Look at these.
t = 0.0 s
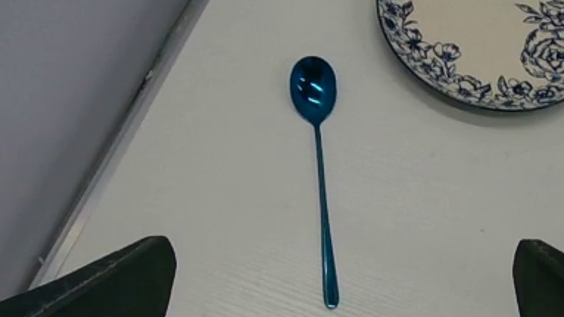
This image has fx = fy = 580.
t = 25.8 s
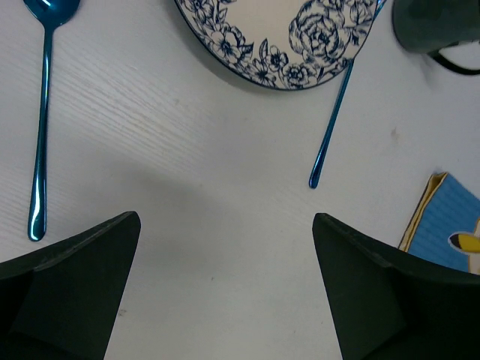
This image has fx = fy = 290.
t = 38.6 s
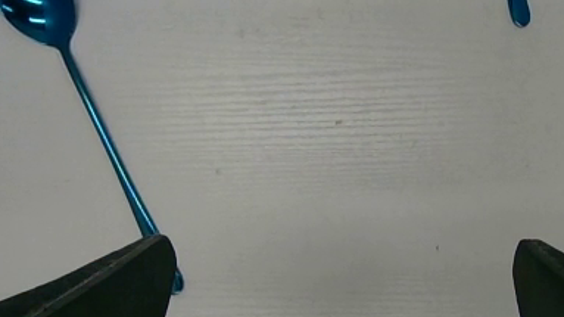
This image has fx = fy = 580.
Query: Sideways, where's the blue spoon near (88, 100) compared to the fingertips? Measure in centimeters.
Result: 15.1 centimetres to the left.
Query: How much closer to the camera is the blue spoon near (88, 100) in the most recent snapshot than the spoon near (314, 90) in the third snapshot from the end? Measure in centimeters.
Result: 15.2 centimetres.
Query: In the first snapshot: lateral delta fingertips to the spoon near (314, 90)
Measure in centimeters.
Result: 3.8 centimetres to the left.
